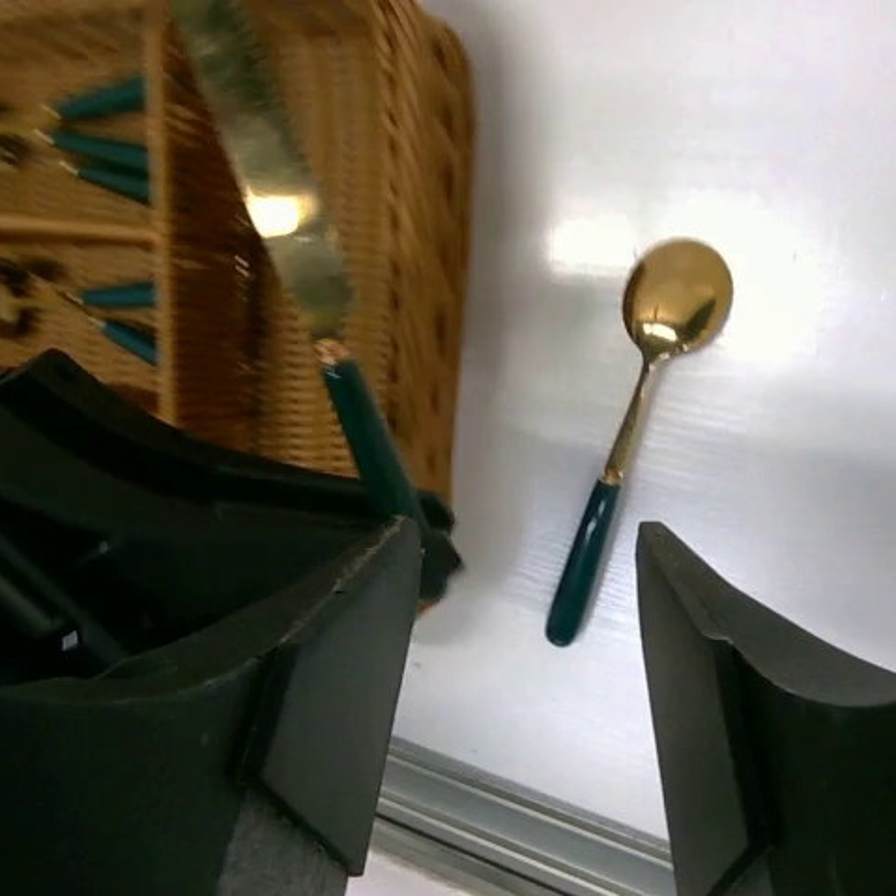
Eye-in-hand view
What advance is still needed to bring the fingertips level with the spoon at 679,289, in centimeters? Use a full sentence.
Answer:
The forward offset of the spoon at 679,289 from the gripper's fingertips along the tool axis is 15.4 centimeters.
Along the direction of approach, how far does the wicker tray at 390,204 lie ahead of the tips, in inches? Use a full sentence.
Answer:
For the fingertips to be even with the wicker tray at 390,204, the arm must advance 6.2 inches.
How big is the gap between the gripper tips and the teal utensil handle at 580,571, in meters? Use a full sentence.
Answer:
From the fingertips, the distance to the teal utensil handle at 580,571 comes to 0.173 meters.
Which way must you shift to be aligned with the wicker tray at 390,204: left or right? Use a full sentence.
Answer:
For alignment with the wicker tray at 390,204, the direction of travel is left.
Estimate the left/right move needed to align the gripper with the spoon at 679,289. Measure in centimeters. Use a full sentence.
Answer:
The sideways correction needed to align the end effector with the spoon at 679,289 is 5.5 centimeters to the right.
